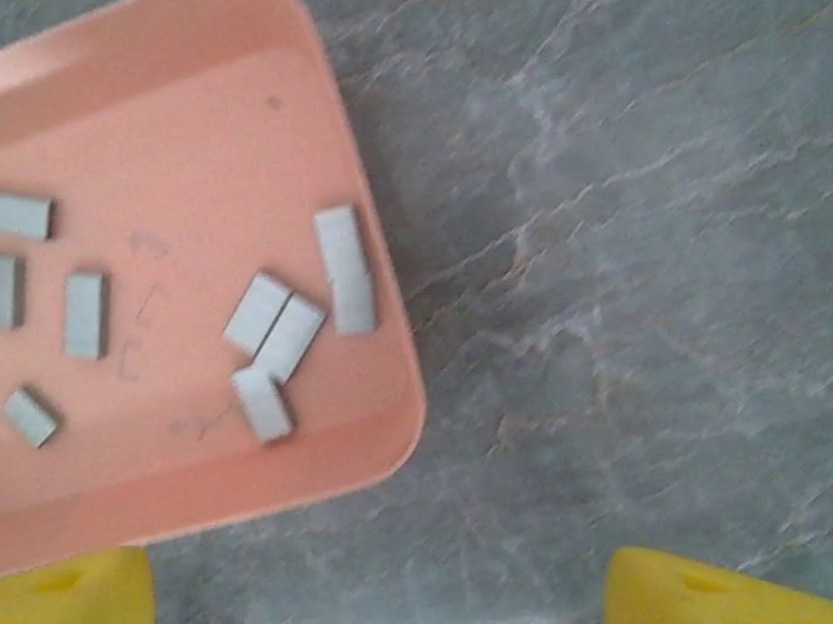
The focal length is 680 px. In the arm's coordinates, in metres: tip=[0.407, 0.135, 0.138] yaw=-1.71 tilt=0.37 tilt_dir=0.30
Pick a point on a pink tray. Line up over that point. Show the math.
Pink tray: pixel (178, 115)
Where the gripper would land: (430, 425)
Error right in the picture ≈ -0.081 m
Error up in the picture ≈ 0.085 m
Picture right, in the arm's axes = (cos(yaw), sin(yaw)) = (cos(-1.71), sin(-1.71)) = (-0.139, -0.990)
Picture up, in the arm's axes = (-sin(yaw), cos(yaw)) = (0.990, -0.139)
Move = error right × picture right + error up × picture up = -0.081 × (-0.139, -0.990) + 0.085 × (0.990, -0.139) = (0.095, 0.068) m
Target = tip + move = (0.407, 0.135) + (0.095, 0.068) = (0.502, 0.203) m
Distance to move = √(0.095² + 0.068²) = 0.117 m
Already lined up (within 0.02 m)? 0.117 ≥ 0.02, so no
